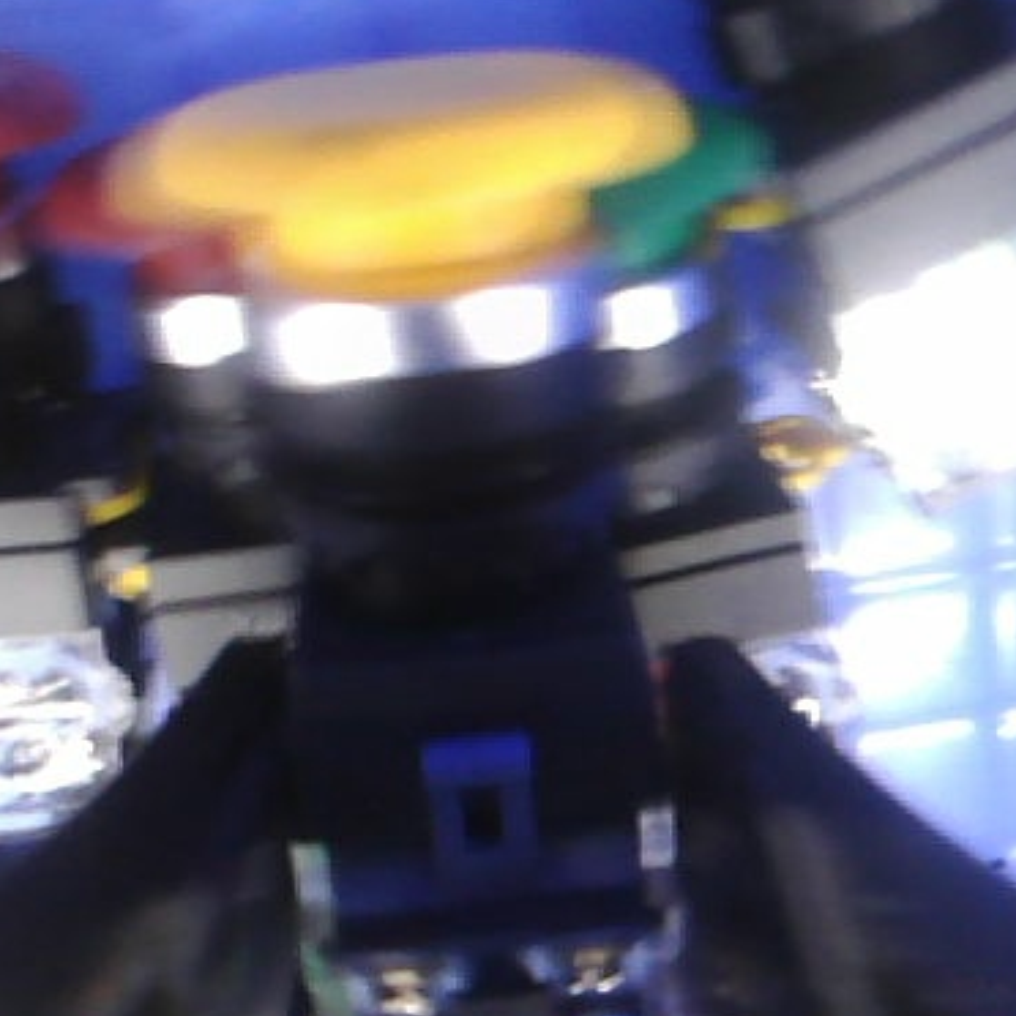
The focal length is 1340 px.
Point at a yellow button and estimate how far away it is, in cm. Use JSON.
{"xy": [402, 178], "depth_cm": 8.8}
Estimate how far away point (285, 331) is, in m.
0.094
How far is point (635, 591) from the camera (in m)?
0.135
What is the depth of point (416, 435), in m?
0.096
